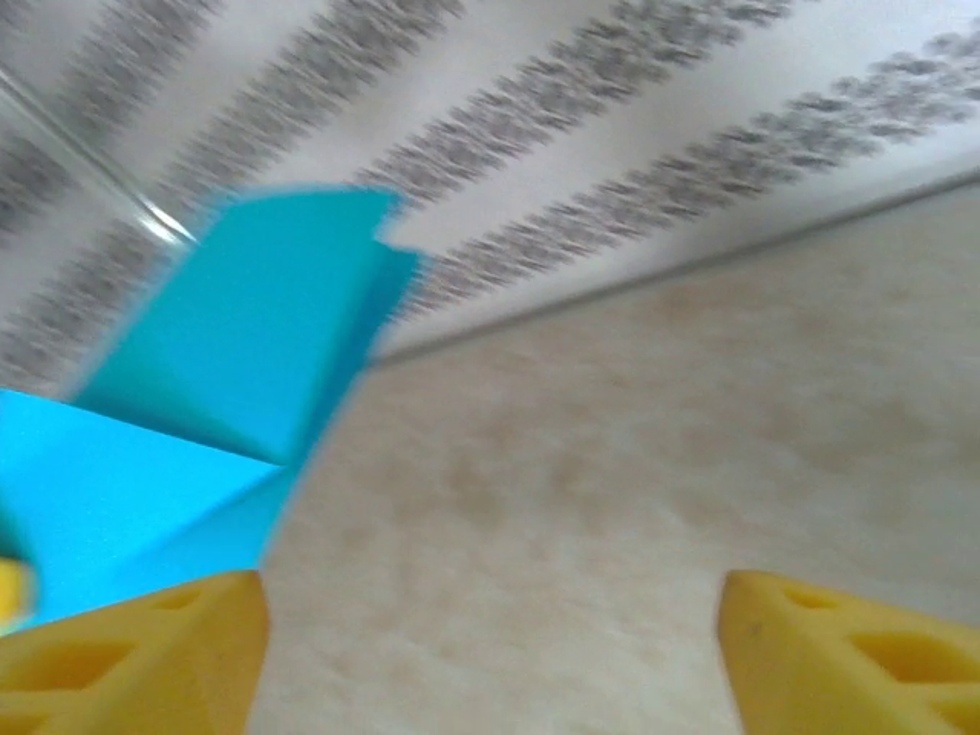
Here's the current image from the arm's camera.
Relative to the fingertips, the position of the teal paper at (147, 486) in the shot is higher.
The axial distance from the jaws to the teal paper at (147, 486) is 0.074 m.
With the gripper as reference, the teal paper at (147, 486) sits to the left.
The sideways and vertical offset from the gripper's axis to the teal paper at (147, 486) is 0.100 m to the left and 0.032 m down.
